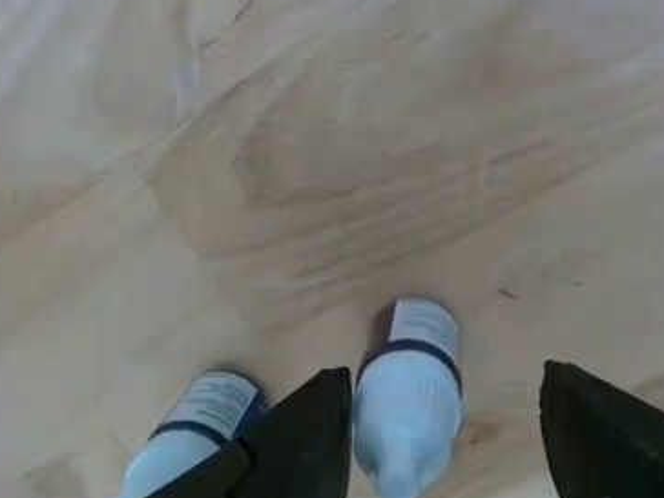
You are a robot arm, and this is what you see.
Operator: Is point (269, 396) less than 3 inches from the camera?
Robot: No
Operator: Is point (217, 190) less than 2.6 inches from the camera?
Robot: No
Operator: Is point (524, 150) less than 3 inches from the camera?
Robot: No
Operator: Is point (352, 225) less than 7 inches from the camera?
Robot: Yes
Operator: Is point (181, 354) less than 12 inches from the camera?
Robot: Yes
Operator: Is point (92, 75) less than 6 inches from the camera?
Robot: Yes
